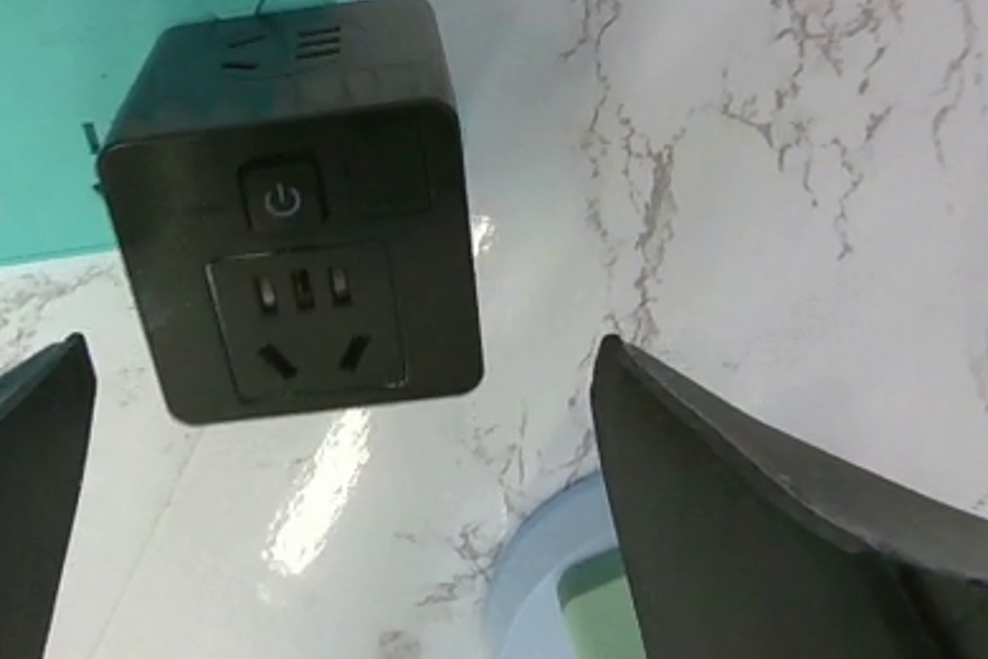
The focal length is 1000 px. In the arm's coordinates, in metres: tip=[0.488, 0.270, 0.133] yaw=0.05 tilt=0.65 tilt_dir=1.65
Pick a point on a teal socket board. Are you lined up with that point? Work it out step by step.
Teal socket board: at (16, 1)
Going straight down, the gripper lands at: (344, 320)
Error right in the picture ~ -0.068 m
Error up in the picture ~ 0.055 m
Picture right, in the arm's axes = (cos(yaw), sin(yaw)) = (cos(0.05), sin(0.05)) = (0.999, 0.050)
Picture up, in the arm's axes = (-sin(yaw), cos(yaw)) = (-0.050, 0.999)
Move = error right * picture right + error up * picture up = -0.068 * (0.999, 0.050) + 0.055 * (-0.050, 0.999) = (-0.071, 0.052) m
Target = tip + move = (0.488, 0.270) + (-0.071, 0.052) = (0.417, 0.322) m
Distance to move = sqrt((-0.071)**2 + 0.052**2) = 0.088 m
Lined up (within 0.02 m)? 0.088 >= 0.02, so no
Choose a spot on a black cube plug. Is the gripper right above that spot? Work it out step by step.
Black cube plug: at (287, 209)
Going straight down, the gripper lands at: (344, 320)
Error right in the picture ~ -0.008 m
Error up in the picture ~ 0.021 m
Picture right, in the arm's axes = (cos(yaw), sin(yaw)) = (cos(0.05), sin(0.05)) = (0.999, 0.050)
Picture up, in the arm's axes = (-sin(yaw), cos(yaw)) = (-0.050, 0.999)
Move = error right * picture right + error up * picture up = -0.008 * (0.999, 0.050) + 0.021 * (-0.050, 0.999) = (-0.009, 0.021) m
Target = tip + move = (0.488, 0.270) + (-0.009, 0.021) = (0.479, 0.291) m
Distance to move = sqrt((-0.009)**2 + 0.021**2) = 0.023 m
Lined up (within 0.02 m)? 0.023 >= 0.02, so no
